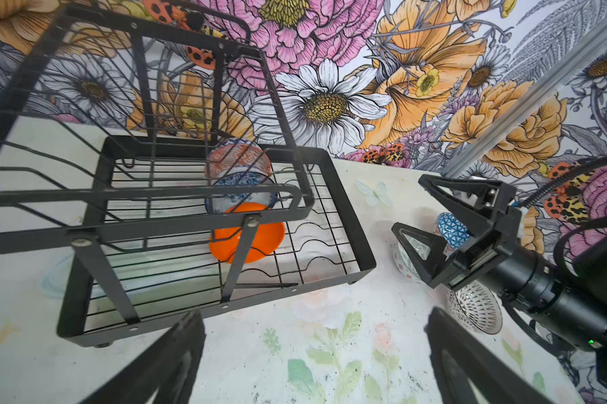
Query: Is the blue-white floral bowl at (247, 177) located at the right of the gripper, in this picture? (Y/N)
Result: N
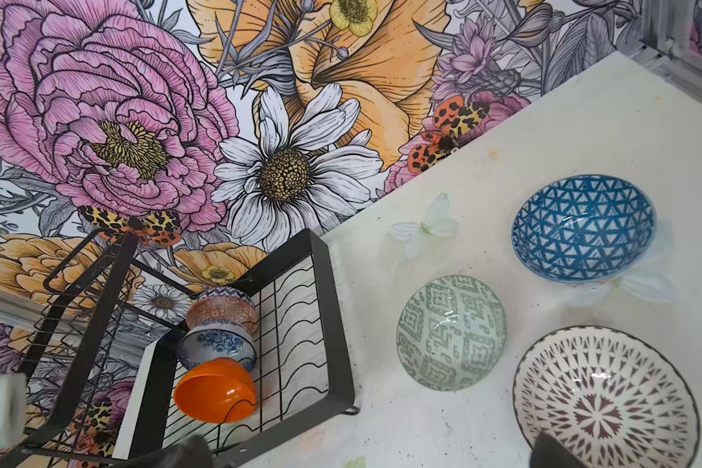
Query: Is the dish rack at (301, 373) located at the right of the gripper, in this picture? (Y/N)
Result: N
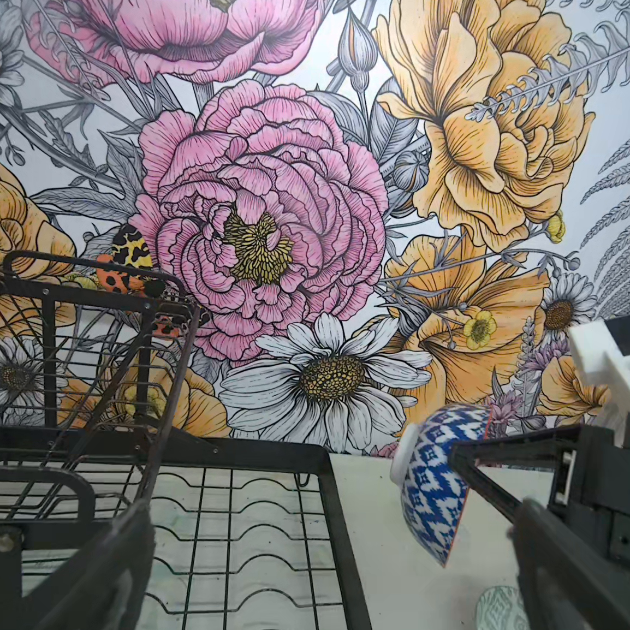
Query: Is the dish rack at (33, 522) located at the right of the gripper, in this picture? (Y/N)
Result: N
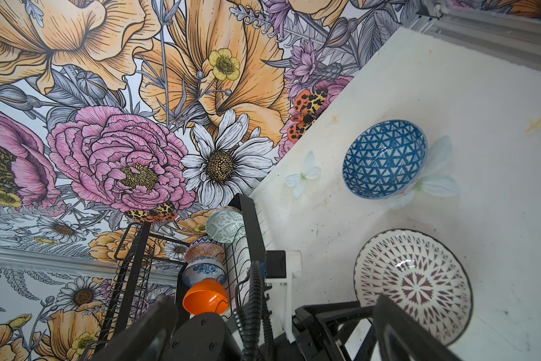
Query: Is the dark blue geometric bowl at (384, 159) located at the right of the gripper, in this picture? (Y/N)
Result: Y
